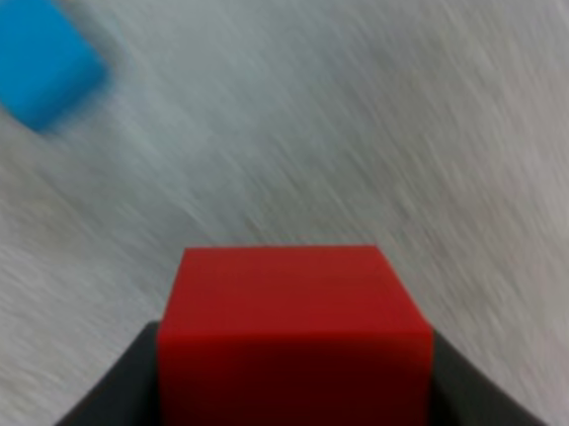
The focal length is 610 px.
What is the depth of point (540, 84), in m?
0.276
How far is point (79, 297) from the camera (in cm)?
25.4
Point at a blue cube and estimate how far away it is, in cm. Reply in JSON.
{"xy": [27, 47], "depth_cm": 22.3}
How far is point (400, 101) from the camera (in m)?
0.271
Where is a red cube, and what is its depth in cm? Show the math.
Pixel: (295, 329)
Opposite edges: (158, 335), (431, 335)
Size in the image = 431 - 158 = 273 px
Actual size ~ 4.1 cm
Distance from the camera = focal length * actual size / size in the image = 610 * 4.1 / 273 = 9.2 cm
